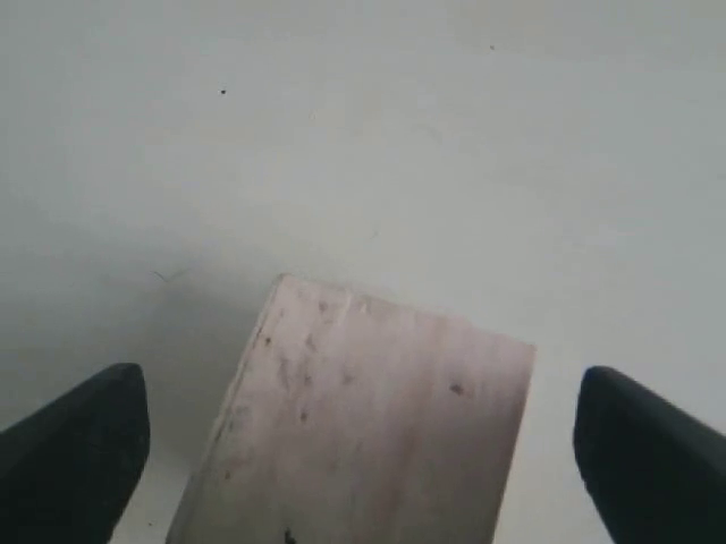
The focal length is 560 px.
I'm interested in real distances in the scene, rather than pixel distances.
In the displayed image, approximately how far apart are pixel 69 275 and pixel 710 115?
0.232 metres

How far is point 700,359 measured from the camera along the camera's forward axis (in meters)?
0.170

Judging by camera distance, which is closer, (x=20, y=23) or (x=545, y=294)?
(x=545, y=294)

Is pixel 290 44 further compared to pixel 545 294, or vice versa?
pixel 290 44

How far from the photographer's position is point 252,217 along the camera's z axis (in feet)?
0.660

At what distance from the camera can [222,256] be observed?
0.196 meters

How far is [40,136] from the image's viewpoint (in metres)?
0.221

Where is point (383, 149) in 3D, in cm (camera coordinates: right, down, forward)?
(0.8, -3.7, 20.7)

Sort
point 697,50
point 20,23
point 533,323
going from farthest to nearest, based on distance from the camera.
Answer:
1. point 20,23
2. point 697,50
3. point 533,323

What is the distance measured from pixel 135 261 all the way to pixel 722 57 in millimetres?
223

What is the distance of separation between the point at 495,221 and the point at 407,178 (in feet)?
0.114

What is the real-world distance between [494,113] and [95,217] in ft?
0.496

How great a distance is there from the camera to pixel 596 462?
107mm

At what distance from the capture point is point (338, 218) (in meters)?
0.199

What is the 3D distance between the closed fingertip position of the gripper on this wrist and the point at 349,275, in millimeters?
74

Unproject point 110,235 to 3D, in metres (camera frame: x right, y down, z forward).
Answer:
(-0.090, -0.005, 0.203)

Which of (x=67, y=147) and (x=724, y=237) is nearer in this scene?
(x=724, y=237)

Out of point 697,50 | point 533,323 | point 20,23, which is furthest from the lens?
point 20,23

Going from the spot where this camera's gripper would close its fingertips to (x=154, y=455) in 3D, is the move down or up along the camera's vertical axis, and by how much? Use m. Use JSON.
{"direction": "down", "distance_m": 0.032}

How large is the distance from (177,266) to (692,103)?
0.190 m

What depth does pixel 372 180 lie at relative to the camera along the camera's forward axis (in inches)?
7.98

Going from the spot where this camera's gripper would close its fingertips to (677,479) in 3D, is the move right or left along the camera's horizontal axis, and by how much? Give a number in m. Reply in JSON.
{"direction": "right", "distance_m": 0.047}

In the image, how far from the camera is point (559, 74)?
210mm

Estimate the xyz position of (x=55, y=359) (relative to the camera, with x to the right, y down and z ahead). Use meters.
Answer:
(-0.103, 0.037, 0.189)

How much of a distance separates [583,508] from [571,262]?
0.074 metres

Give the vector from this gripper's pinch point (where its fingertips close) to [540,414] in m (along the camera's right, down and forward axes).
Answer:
(0.055, 0.018, 0.049)

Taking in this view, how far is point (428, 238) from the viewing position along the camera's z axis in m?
0.193
